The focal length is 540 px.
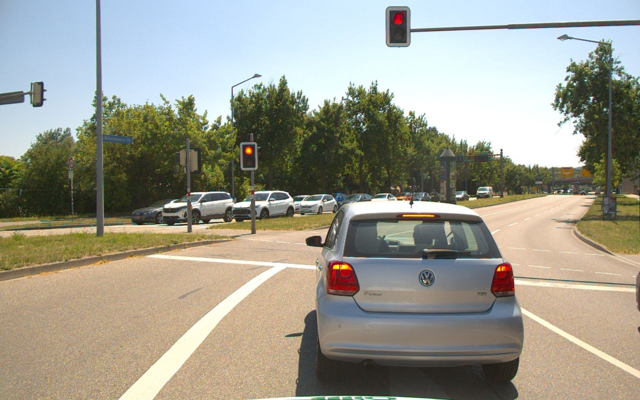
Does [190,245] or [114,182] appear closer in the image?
[190,245]

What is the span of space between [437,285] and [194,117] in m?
35.0

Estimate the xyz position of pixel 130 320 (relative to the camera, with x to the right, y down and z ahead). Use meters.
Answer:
(-2.36, 1.43, 6.52)

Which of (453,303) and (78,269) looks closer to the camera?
(453,303)

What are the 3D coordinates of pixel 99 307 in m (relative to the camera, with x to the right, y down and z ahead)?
(-3.04, 1.42, 7.25)

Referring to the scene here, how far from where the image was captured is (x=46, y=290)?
8.49m

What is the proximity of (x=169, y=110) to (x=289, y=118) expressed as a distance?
12.3 m

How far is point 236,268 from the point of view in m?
11.1

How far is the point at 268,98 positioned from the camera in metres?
44.4

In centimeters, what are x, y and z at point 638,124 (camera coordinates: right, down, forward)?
(1959, -433, 3363)

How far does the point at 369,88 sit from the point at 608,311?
189 ft

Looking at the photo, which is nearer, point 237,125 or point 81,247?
point 81,247

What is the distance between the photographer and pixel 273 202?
95.7ft

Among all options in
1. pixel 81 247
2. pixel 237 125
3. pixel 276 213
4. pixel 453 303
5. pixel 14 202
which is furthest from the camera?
pixel 237 125

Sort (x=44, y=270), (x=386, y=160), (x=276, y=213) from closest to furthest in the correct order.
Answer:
1. (x=44, y=270)
2. (x=276, y=213)
3. (x=386, y=160)

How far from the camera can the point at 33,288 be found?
28.6 feet

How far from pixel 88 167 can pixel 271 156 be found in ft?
46.1

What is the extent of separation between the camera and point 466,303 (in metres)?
3.99

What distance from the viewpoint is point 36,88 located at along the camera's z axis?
22.4 metres

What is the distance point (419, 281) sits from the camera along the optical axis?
4001 millimetres

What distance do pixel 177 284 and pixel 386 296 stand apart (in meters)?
5.97

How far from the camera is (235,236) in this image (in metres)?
18.3

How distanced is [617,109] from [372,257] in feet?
113
